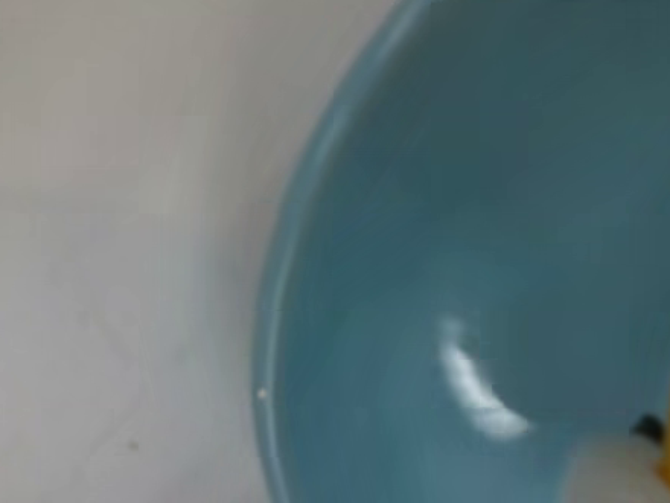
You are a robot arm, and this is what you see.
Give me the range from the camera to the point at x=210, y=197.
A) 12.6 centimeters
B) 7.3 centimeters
A
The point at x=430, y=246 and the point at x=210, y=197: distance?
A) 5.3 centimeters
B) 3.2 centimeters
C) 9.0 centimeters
A
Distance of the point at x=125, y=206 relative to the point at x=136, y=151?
1.3 centimeters.
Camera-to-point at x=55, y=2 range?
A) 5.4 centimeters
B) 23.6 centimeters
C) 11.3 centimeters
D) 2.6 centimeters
C
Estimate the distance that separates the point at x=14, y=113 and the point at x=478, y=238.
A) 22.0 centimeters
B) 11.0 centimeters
B
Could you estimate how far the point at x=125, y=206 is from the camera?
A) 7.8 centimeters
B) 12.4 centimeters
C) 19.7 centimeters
B
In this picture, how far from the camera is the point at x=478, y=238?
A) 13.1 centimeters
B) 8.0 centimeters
A
